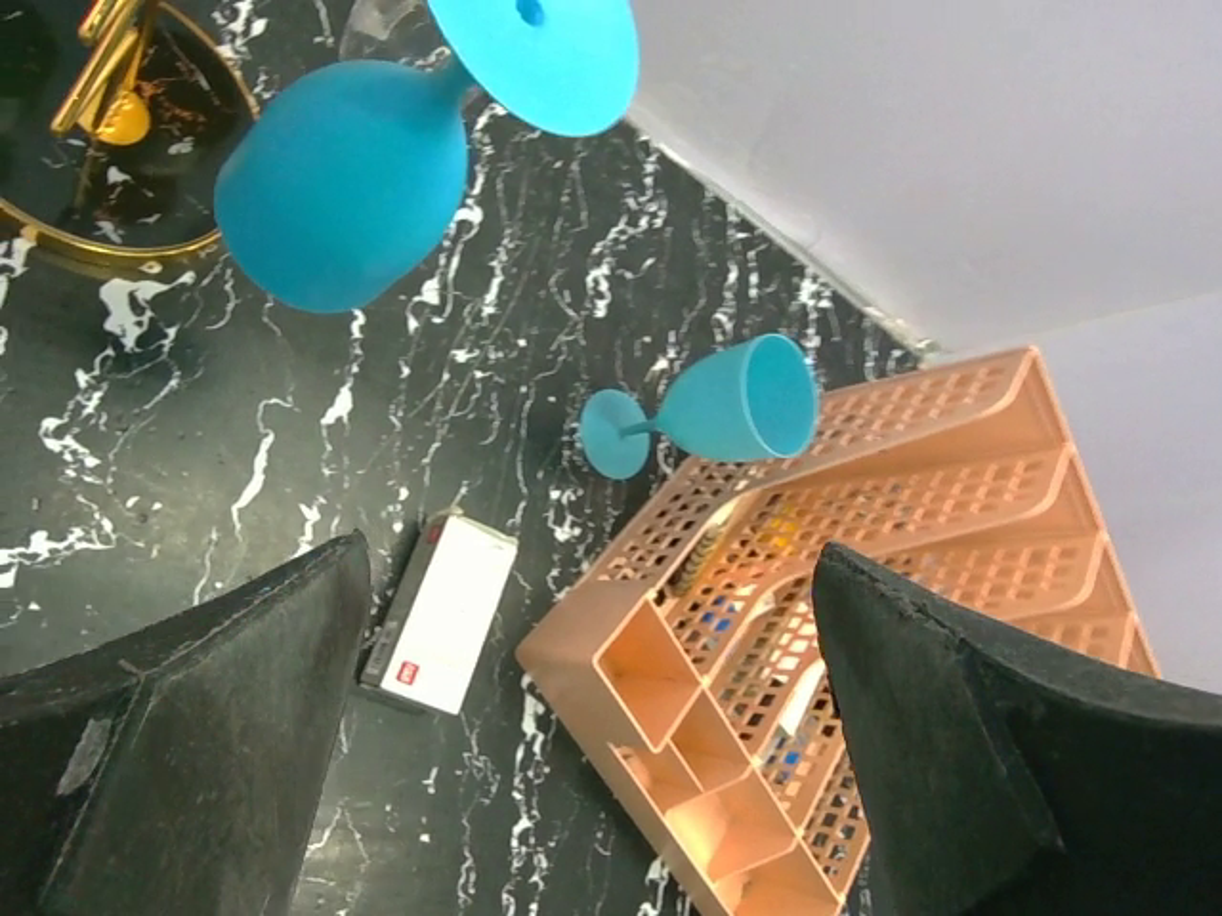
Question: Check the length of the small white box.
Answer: My estimate is 11.5 cm.

